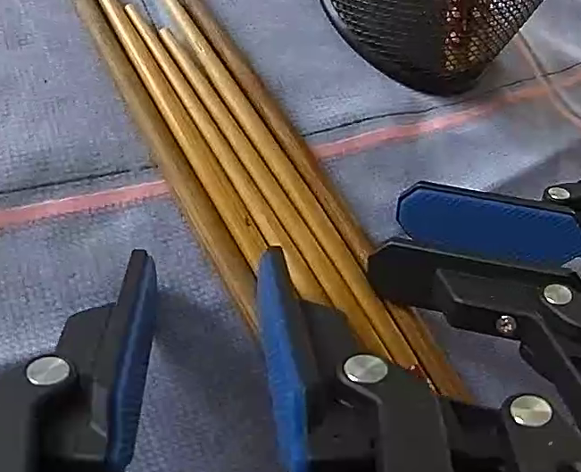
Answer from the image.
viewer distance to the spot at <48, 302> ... 11.8cm
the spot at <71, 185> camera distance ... 13.2cm
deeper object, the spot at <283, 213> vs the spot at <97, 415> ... the spot at <283, 213>
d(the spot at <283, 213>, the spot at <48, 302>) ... 6.5cm
